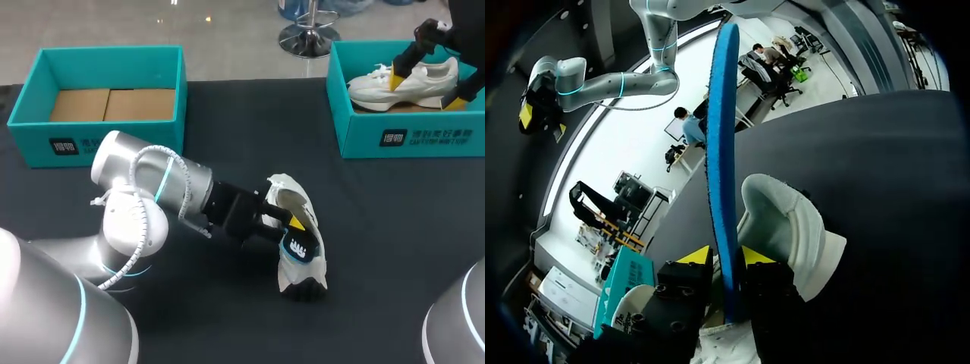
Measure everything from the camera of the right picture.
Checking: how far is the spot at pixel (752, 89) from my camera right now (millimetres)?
It's roughly 3490mm from the lens.
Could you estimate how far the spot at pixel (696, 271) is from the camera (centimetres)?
I'd estimate 7.7cm.
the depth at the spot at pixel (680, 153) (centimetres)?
Depth: 245.9cm.
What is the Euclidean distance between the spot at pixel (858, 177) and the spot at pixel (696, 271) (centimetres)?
approx 21.0cm
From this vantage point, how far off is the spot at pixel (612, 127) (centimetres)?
Roughly 230.5cm.
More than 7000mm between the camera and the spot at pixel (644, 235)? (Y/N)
N
